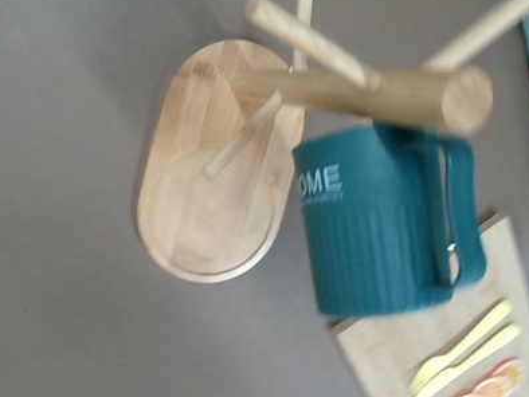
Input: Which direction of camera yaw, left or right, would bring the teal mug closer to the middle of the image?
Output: right
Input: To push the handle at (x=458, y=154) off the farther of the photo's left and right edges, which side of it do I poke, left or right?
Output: right
